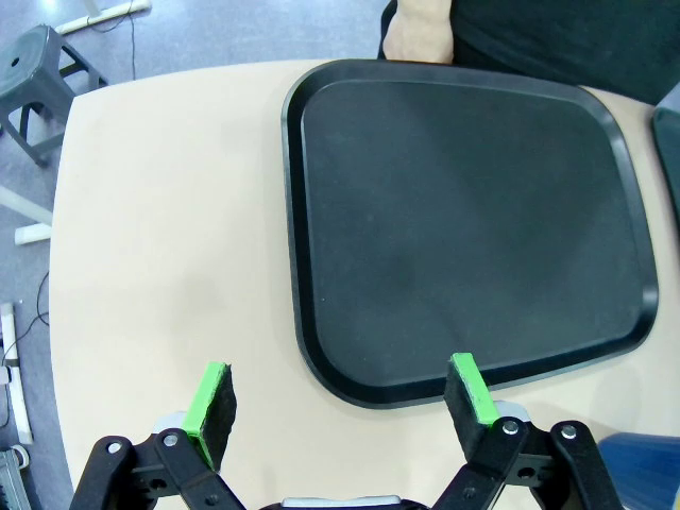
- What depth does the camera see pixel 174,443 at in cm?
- Its depth is about 8.5 centimetres.
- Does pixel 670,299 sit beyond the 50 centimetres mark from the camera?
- no
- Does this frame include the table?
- yes
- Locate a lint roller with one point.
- I don't see a lint roller.
